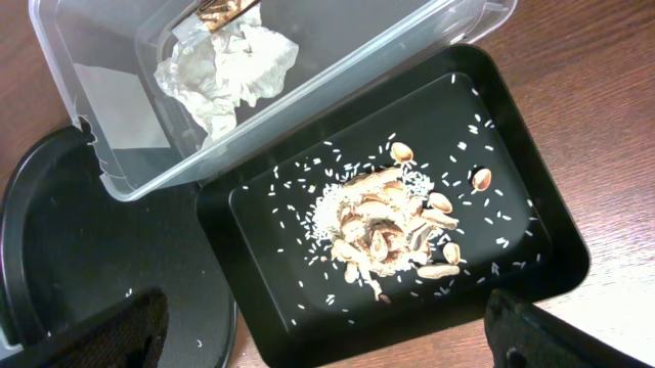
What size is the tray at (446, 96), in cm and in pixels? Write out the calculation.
True span ≈ 27.9 cm
Opposite edges: (238, 304), (539, 154)
Span in pixels = √((539 − 238)² + (304 − 154)²) = 336 px
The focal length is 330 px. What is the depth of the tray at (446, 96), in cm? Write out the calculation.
Distance = focal length × true span / span in pixels = 330 × 27.9 / 336 = 27.4 cm
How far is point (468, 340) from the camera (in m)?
0.28
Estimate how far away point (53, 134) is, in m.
0.38
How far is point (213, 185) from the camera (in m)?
0.31
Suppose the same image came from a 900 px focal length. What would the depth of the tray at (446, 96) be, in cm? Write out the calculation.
Distance = focal length × true span / span in pixels = 900 × 27.9 / 336 = 74.7 cm
